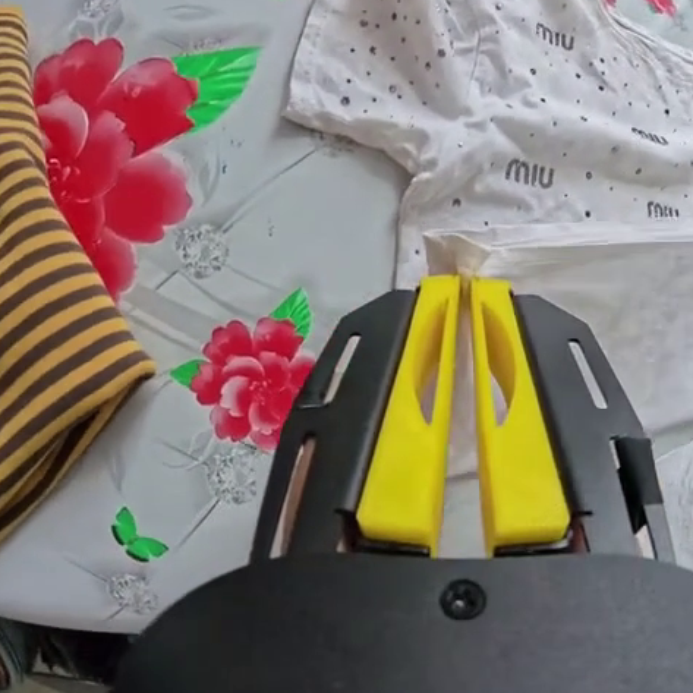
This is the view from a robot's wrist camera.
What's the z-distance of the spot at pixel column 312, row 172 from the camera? About 239 mm
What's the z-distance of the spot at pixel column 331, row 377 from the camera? About 92 mm
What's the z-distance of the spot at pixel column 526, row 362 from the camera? About 88 mm
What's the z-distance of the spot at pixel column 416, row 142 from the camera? About 239 mm
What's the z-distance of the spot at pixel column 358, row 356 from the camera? About 96 mm
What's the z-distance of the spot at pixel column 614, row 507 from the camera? About 57 mm
